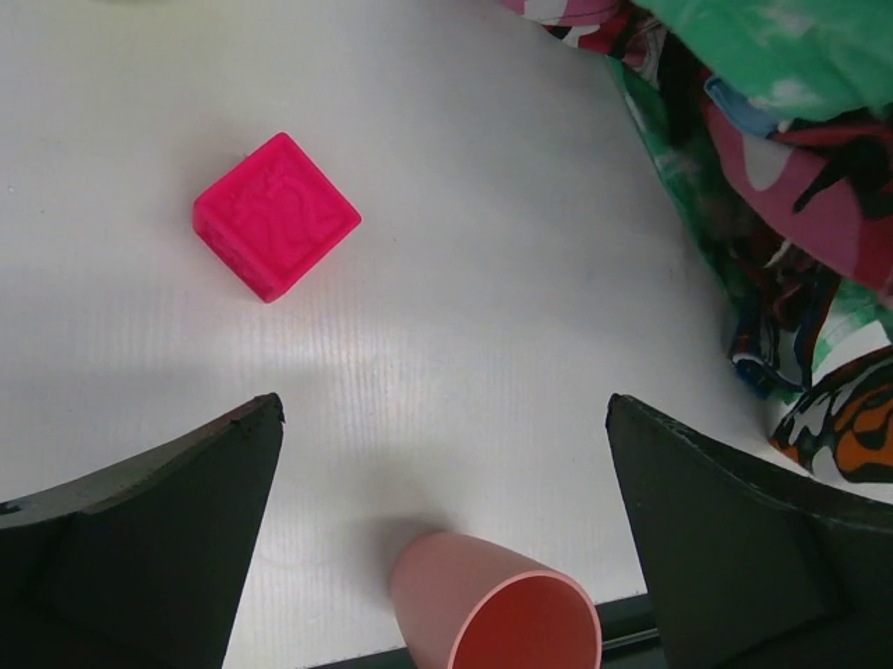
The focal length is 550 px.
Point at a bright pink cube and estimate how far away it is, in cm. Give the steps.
Pixel: (274, 215)
Opposite edges: (230, 171), (315, 262)
Size in pixels = sqrt((315 - 230)^2 + (262 - 171)^2) = 125 px
Physical size ≈ 5.0 cm
Distance from the camera = focal length * physical size / size in pixels = 550 * 5.0 / 125 = 22.0 cm
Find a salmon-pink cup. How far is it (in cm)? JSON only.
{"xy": [494, 588], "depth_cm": 21.9}
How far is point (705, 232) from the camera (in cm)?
41.2
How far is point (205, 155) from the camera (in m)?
0.268
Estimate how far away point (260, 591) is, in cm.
27.6
